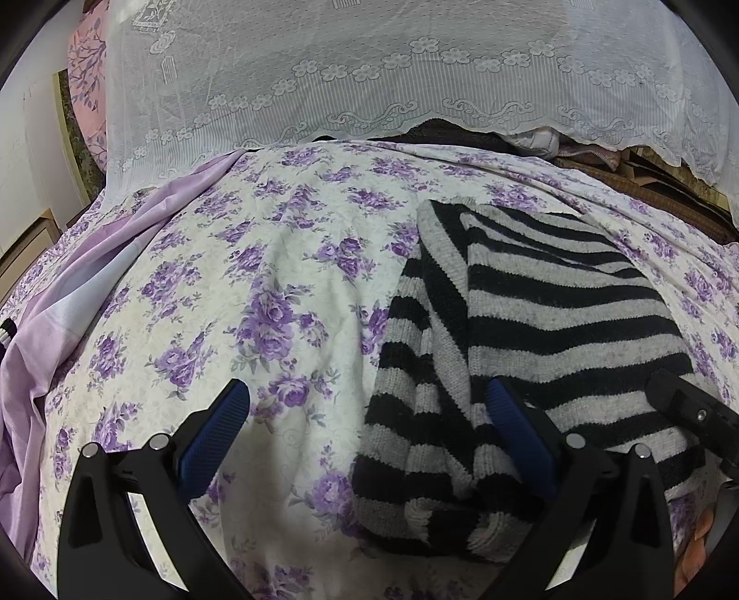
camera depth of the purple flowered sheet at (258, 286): 173 millimetres
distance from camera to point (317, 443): 127 millimetres
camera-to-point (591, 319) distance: 118 millimetres
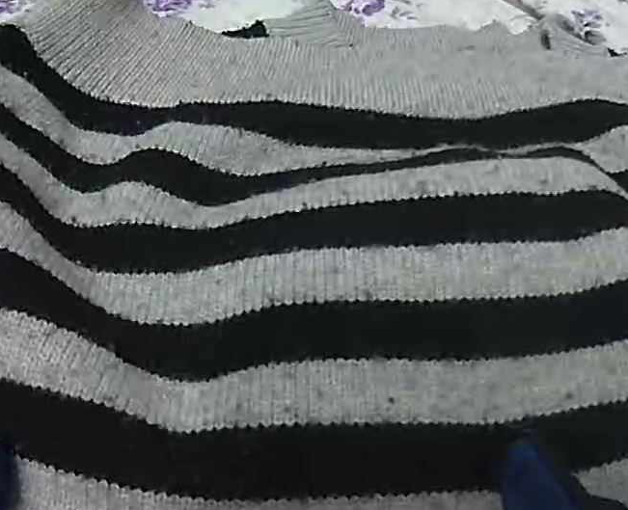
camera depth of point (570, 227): 144 millimetres
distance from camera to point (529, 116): 189 millimetres
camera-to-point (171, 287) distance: 141 millimetres
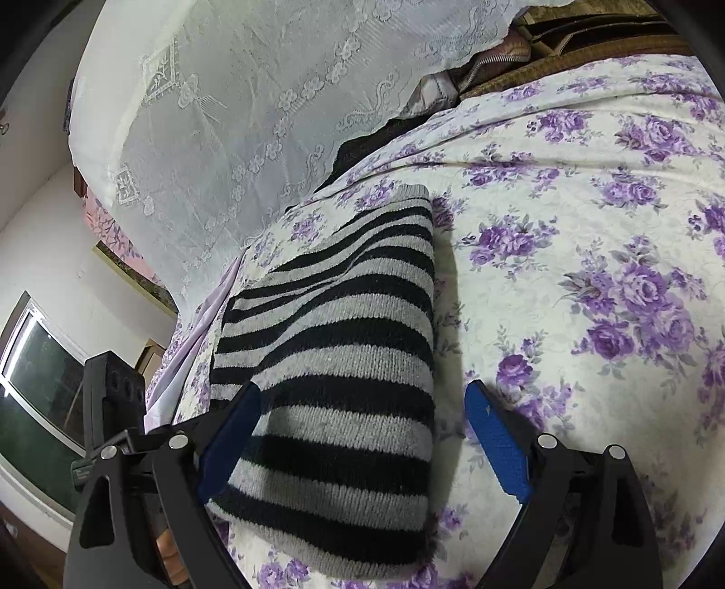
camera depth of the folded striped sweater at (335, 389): 110 millimetres
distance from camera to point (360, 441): 95 millimetres
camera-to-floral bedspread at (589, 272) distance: 102 millimetres
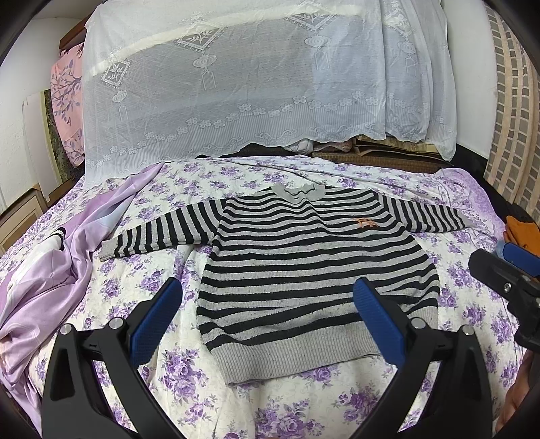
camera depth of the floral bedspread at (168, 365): 196 millimetres
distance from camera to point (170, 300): 92 millimetres
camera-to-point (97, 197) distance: 594 millimetres
